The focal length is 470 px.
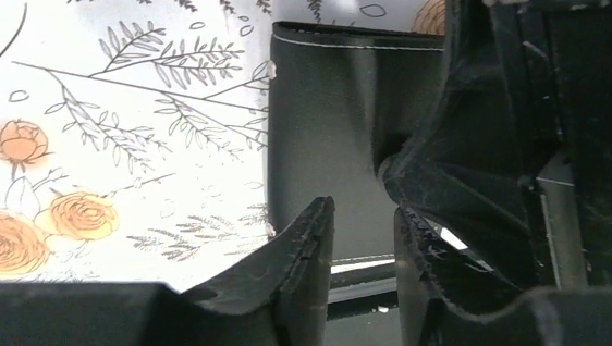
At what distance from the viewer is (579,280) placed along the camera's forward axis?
0.086 m

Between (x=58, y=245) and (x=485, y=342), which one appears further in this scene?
(x=58, y=245)

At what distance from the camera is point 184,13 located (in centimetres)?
16.6

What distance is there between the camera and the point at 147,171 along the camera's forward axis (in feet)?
0.665

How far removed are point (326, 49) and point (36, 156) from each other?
124mm

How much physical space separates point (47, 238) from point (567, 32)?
22.6 centimetres

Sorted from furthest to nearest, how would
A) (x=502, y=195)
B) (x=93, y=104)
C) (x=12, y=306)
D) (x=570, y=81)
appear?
(x=93, y=104) > (x=502, y=195) > (x=570, y=81) > (x=12, y=306)

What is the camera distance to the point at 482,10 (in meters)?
0.085

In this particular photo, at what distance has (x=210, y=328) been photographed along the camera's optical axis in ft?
0.151

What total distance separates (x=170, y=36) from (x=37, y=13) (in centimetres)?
4.2

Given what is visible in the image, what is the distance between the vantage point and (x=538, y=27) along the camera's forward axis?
0.071 metres

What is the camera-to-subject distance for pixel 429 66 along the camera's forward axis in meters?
0.162

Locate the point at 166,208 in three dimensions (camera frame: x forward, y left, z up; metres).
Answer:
(0.214, 0.060, -0.015)

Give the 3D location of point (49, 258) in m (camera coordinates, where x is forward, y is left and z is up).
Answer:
(0.228, 0.114, -0.038)

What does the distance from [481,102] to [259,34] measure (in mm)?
92

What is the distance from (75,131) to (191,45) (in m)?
0.059

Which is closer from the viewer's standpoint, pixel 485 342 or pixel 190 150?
pixel 485 342

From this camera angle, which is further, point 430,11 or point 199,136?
point 199,136

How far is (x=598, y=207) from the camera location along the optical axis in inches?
2.76

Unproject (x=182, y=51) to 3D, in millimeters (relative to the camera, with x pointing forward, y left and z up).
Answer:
(174, 44, 44)

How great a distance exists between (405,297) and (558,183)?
41 mm

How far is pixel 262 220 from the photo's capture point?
21.9cm

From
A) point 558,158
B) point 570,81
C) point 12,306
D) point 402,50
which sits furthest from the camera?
point 402,50
